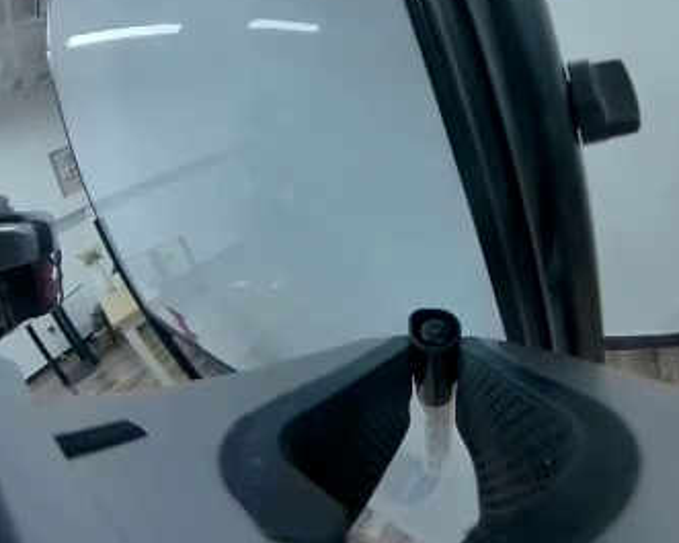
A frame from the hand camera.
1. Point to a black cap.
(433, 337)
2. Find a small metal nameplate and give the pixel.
not in this picture
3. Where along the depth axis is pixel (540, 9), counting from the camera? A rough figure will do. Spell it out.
two inches
